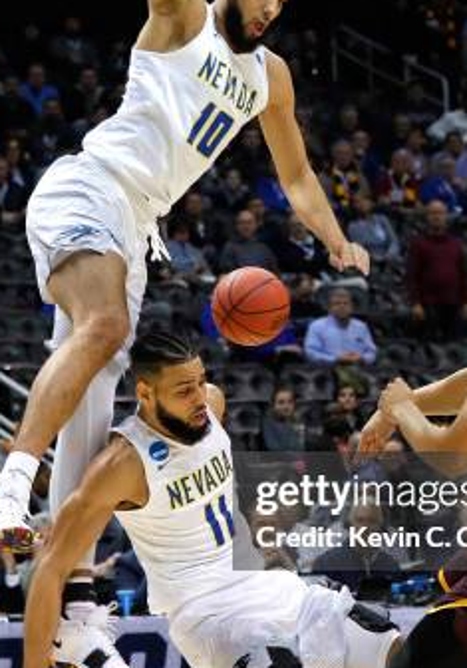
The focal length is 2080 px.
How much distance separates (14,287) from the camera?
15768 millimetres

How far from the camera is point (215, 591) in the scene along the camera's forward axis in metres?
7.28

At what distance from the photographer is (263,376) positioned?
588 inches

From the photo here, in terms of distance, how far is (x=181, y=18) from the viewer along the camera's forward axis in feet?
22.5

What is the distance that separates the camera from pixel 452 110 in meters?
21.7

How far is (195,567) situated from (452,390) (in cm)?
112

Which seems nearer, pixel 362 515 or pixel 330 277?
pixel 362 515

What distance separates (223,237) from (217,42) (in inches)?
378

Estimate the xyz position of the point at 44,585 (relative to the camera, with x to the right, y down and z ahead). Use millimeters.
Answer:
(-572, 762, 6351)

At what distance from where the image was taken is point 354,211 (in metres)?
17.4

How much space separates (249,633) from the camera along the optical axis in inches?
283

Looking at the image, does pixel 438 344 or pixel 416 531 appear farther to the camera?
pixel 438 344

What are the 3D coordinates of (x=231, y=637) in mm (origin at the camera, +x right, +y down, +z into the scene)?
(-7, 1045, 7202)

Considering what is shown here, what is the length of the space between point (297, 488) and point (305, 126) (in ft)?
21.4

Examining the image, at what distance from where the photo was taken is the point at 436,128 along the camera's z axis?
20.1 metres

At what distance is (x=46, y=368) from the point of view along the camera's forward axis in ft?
20.8

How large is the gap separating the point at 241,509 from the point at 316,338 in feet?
8.13

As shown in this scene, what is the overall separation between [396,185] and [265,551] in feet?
22.7

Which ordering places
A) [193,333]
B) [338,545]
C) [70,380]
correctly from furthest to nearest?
1. [193,333]
2. [338,545]
3. [70,380]

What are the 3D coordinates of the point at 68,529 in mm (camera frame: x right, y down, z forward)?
(-512, 608, 6503)

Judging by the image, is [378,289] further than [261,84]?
Yes

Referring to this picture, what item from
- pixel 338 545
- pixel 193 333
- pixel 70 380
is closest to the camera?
pixel 70 380

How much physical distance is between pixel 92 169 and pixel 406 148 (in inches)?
486
